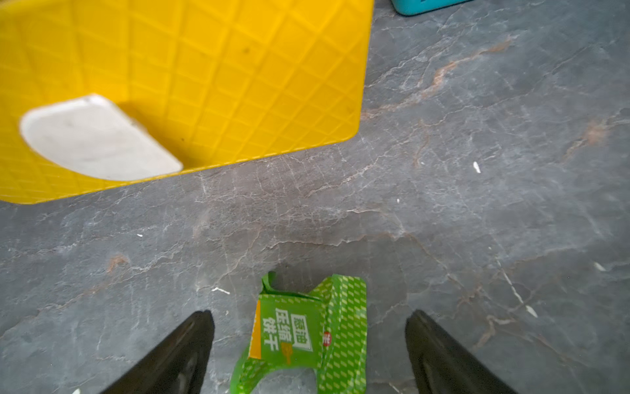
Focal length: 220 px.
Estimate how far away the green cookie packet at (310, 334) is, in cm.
13.1
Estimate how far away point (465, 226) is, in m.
0.149
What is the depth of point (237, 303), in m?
0.155
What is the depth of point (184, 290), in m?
0.164
